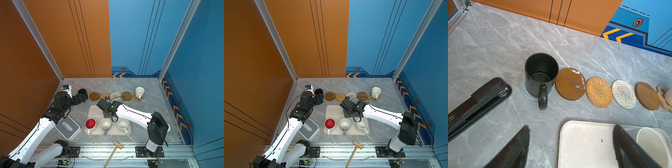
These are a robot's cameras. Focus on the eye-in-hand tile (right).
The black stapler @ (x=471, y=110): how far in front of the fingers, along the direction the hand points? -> 11.5 cm.
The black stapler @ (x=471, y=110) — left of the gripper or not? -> Yes.
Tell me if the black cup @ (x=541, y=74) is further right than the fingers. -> No.
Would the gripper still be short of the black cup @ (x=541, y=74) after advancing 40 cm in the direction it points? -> No.
